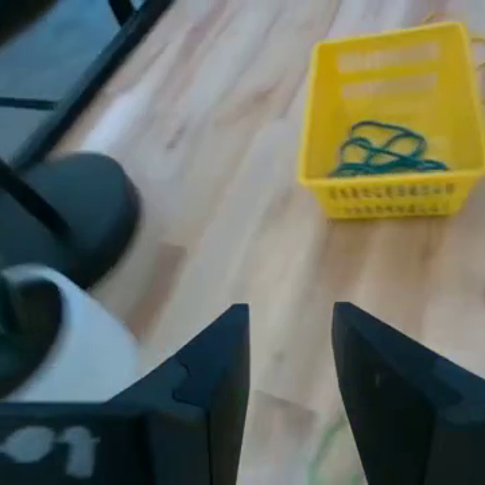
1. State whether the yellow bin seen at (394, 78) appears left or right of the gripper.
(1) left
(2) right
2
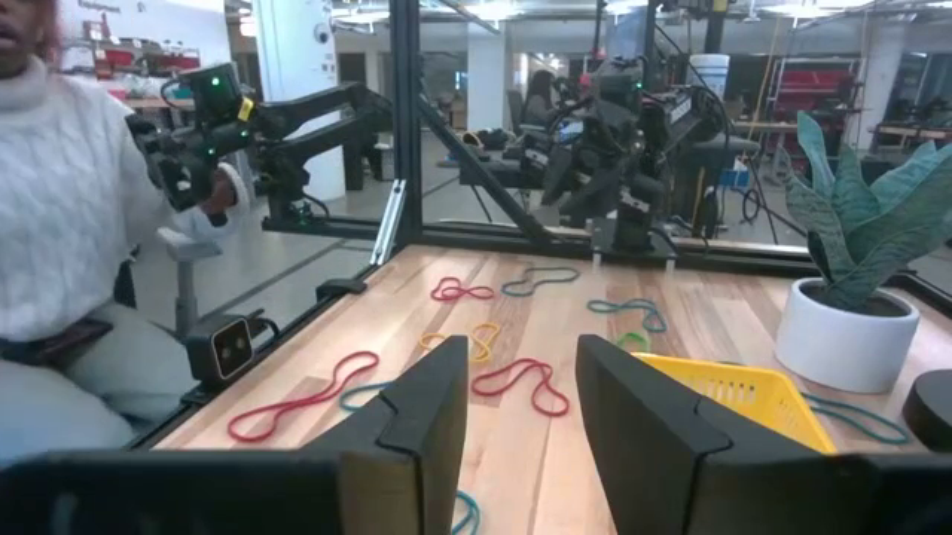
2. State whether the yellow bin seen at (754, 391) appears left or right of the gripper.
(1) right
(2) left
1
